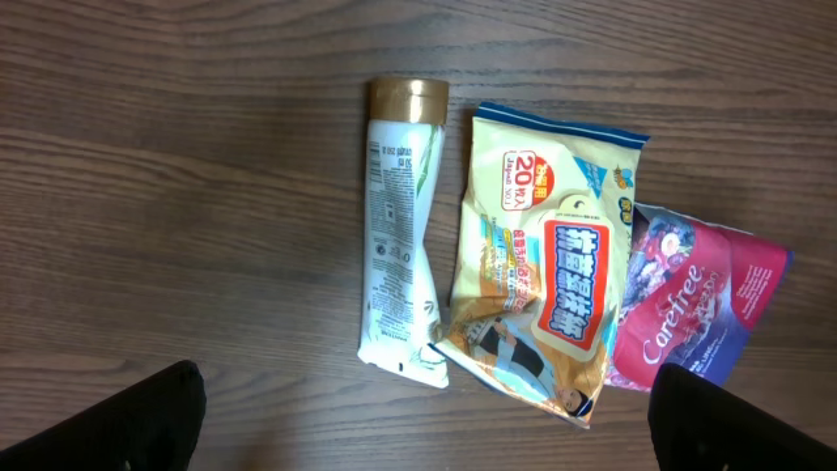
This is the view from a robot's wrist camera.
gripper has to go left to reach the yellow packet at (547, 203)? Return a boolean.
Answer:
false
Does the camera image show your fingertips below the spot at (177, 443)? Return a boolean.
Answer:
false
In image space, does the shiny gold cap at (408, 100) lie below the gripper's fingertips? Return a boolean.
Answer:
false
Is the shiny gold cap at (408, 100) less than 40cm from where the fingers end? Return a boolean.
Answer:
true
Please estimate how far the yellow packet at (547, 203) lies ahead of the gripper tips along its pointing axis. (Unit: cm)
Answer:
about 18.8cm
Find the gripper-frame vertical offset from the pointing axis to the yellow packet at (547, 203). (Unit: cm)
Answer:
down 3.0cm
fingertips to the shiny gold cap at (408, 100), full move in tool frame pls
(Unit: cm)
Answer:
left 0.6cm, up 3.5cm, forward 18.4cm
